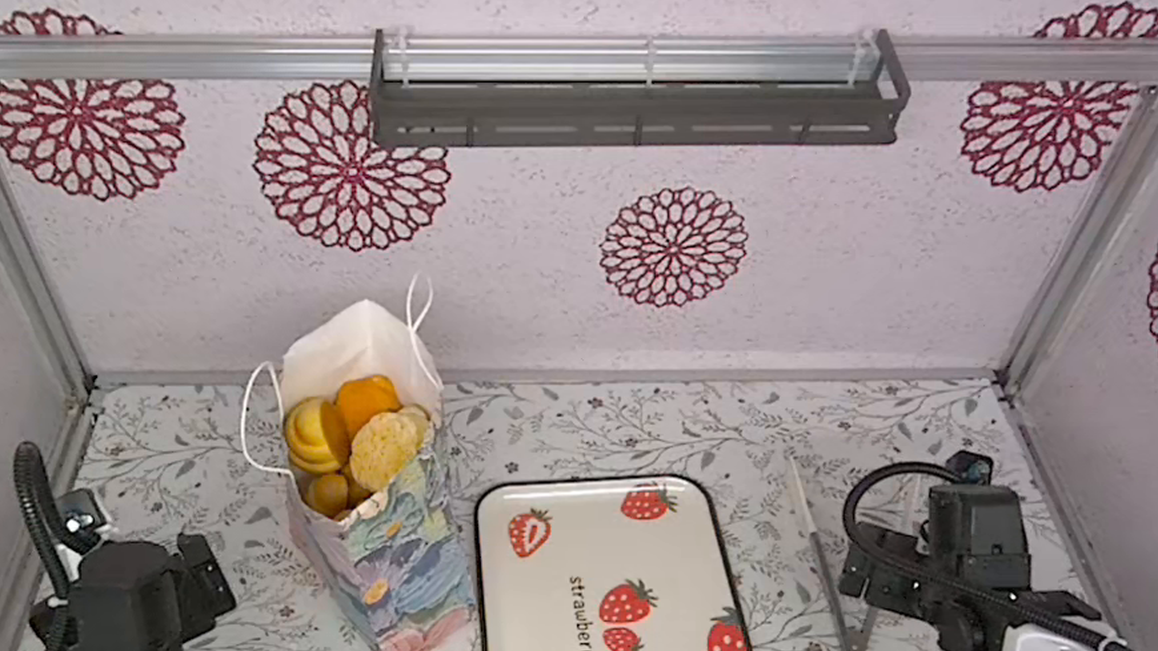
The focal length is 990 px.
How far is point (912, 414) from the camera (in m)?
1.210
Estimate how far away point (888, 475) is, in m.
0.813
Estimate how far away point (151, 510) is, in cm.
111.2
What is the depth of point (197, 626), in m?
0.777
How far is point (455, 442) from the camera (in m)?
1.176
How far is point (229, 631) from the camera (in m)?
1.021
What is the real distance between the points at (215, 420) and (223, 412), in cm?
2.4
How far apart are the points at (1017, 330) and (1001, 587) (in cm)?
65.0
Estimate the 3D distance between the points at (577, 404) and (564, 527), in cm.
19.4
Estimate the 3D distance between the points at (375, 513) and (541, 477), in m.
0.390
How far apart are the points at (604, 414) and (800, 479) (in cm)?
24.2
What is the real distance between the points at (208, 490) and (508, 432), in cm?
35.5
